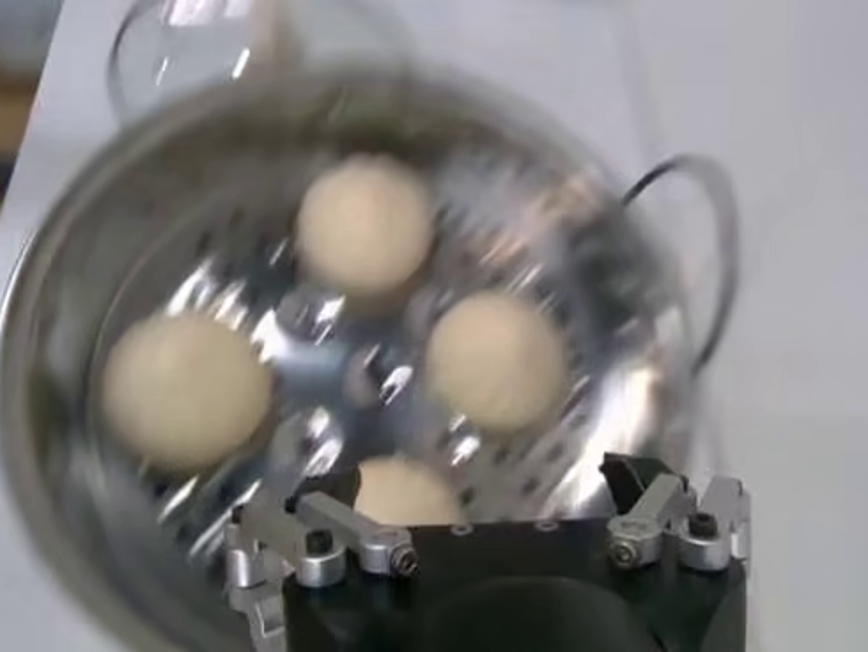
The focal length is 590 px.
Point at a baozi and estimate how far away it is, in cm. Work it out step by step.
Pixel: (364, 222)
Endpoints: (303, 199), (427, 250)
Size in pixels = sqrt((427 - 303)^2 + (250 - 199)^2) = 134 px
Actual size ≈ 7.1 cm
Distance from the camera = focal length * actual size / size in pixels = 590 * 7.1 / 134 = 31.3 cm
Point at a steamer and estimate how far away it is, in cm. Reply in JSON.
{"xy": [59, 302], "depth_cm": 25.7}
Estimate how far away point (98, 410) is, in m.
0.273
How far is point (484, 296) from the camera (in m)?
0.313
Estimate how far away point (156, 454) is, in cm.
26.1
